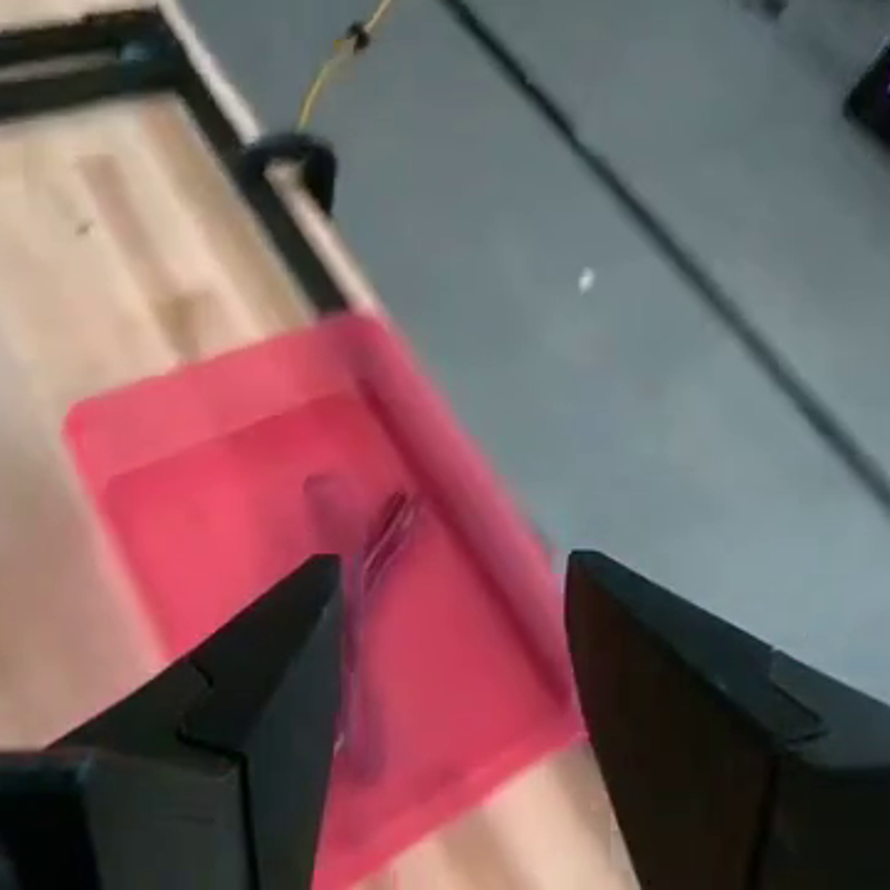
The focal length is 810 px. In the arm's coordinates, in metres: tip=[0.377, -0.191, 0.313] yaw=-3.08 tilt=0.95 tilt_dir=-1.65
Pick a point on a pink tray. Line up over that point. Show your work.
Pink tray: at (201, 446)
Going straight down, the gripper lands at: (280, 861)
Gap right in the picture ≈ -0.063 m
Gap up in the picture ≈ 0.215 m
Picture right, in the arm's axes = (cos(yaw), sin(yaw)) = (cos(-3.08), sin(-3.08)) = (-0.998, -0.062)
Picture up, in the arm's axes = (-sin(yaw), cos(yaw)) = (0.062, -0.998)
Move = gap right × picture right + gap up × picture up = -0.063 × (-0.998, -0.062) + 0.215 × (0.062, -0.998) = (0.076, -0.211) m
Target = tip + move = (0.377, -0.191) + (0.076, -0.211) = (0.453, -0.402) m
Distance to move = √(0.076² + (-0.211)²) = 0.224 m
Already lined up (within 0.02 m)? 0.224 ≥ 0.02, so no
